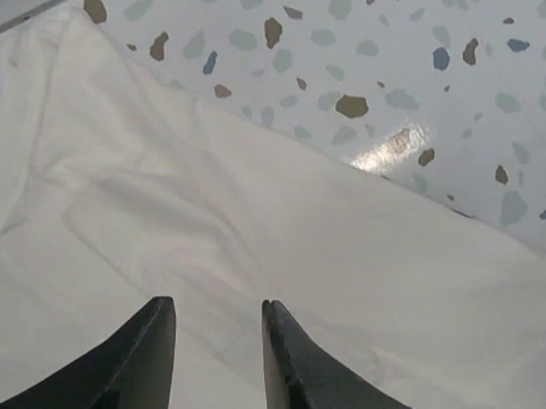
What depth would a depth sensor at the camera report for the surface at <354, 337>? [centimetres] 32.1
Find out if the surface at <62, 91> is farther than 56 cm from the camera Nope.
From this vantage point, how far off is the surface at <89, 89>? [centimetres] 32.0
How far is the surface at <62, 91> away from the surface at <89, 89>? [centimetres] 1.6
